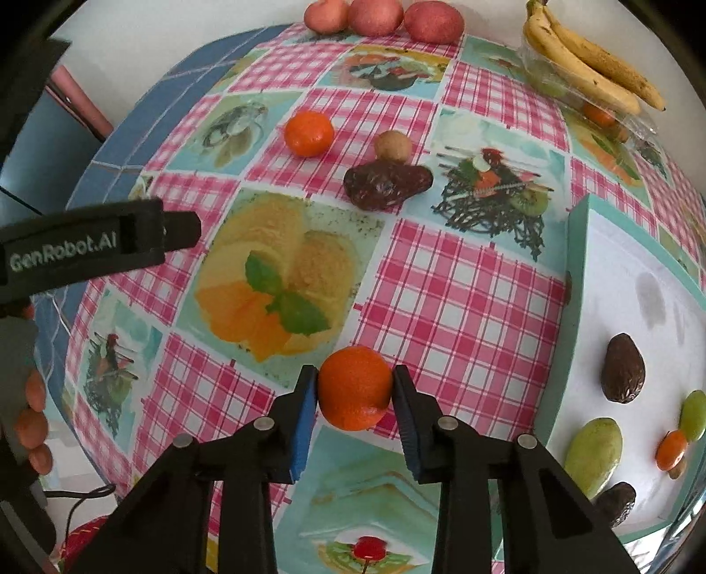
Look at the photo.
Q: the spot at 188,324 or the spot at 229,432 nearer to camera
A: the spot at 229,432
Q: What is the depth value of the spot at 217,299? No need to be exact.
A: 162 mm
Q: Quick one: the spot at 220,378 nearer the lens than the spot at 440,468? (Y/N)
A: N
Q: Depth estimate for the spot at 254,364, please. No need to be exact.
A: 148 mm
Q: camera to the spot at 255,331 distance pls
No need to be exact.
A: 153 mm
